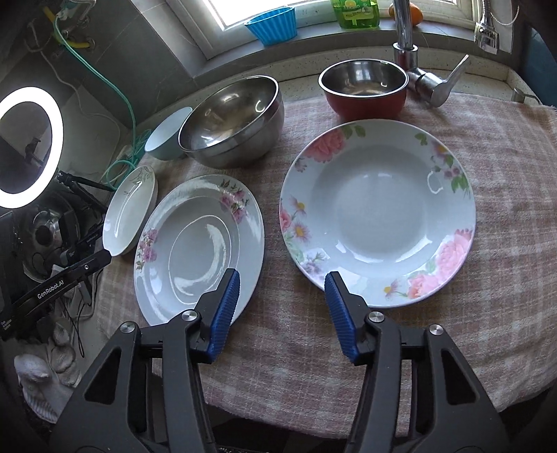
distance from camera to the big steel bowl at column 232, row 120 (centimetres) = 27
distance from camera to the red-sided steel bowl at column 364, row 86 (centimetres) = 23
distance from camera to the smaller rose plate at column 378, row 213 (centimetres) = 19
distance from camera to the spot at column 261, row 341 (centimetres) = 18
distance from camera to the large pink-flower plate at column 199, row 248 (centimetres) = 24
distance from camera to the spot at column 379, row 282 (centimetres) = 15
